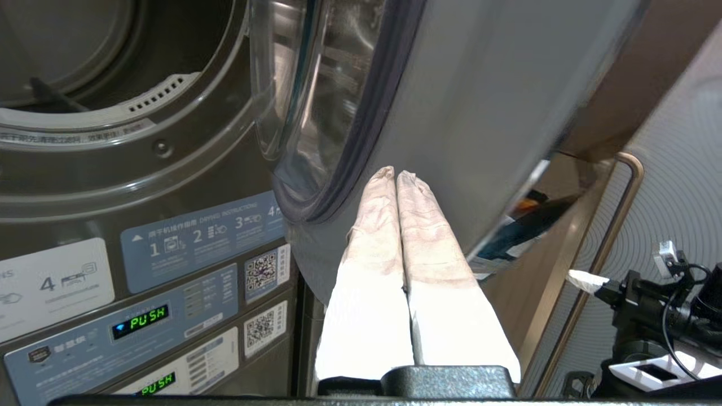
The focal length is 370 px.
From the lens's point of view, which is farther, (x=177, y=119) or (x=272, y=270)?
(x=272, y=270)

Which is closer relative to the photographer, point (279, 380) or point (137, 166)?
point (137, 166)

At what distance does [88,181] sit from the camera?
421 millimetres

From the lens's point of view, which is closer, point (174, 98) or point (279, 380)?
point (174, 98)

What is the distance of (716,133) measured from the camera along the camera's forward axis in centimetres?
65.9

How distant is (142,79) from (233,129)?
40.3 cm

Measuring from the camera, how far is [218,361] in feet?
2.179

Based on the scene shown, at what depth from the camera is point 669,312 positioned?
1.595 ft

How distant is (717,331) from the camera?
0.443 metres

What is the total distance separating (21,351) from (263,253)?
0.331 m

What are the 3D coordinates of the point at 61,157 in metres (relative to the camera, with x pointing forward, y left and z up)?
(0.398, 0.324, 0.055)

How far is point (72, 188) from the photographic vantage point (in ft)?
1.346

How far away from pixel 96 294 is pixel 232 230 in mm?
192

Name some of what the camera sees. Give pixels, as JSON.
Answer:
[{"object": "dryer door", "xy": [452, 113]}]

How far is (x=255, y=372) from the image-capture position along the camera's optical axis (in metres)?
0.773

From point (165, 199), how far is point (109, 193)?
62mm

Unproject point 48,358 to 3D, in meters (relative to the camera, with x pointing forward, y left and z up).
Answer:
(0.438, 0.371, -0.180)

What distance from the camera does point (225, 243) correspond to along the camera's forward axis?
58.0 cm
